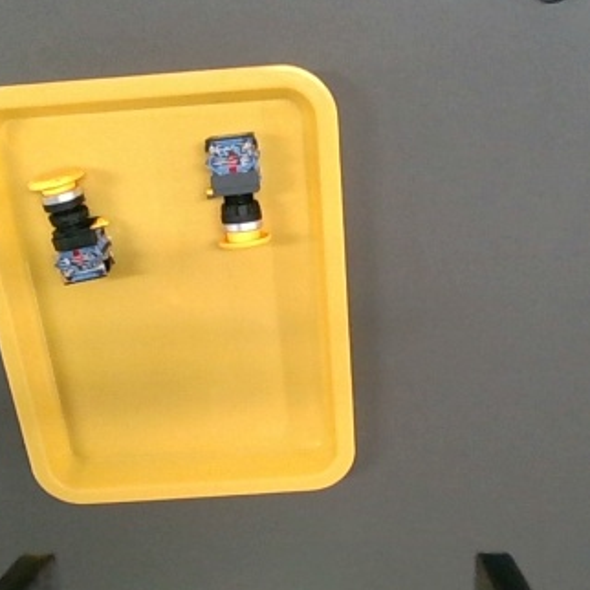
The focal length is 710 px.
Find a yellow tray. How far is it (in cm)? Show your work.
Location: (187, 372)
Edge pixels: (139, 77), (169, 498)
Size in pixels = √((169 − 139)² + (498 − 77)²) = 422 px
Actual size ≈ 33.6 cm
Depth = focal length × actual size ÷ size in pixels = 710 × 33.6 ÷ 422 = 56.5 cm
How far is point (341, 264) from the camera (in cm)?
52.3
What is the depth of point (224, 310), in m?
0.562
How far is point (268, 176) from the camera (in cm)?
52.2
